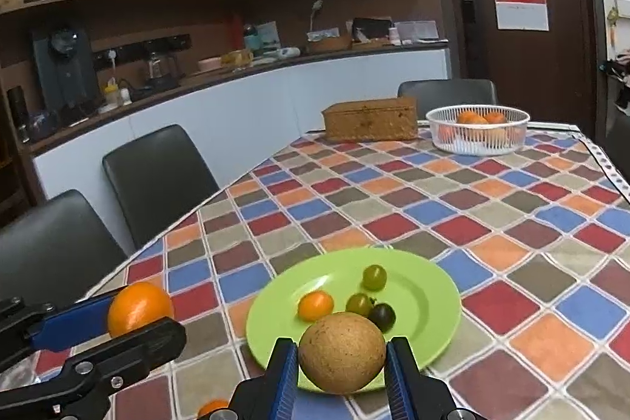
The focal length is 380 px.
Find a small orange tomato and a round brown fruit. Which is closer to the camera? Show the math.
Small orange tomato: at (315, 306), depth ≈ 37.1 cm
Round brown fruit: at (341, 363), depth ≈ 10.7 cm
Comparison: 10.7 < 37.1
Answer: round brown fruit
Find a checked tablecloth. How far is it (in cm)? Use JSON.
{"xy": [547, 254], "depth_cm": 42.4}
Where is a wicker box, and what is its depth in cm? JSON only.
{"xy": [371, 119], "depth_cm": 95.2}
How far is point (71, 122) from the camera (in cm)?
110.6
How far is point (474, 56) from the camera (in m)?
1.983
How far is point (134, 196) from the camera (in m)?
1.009
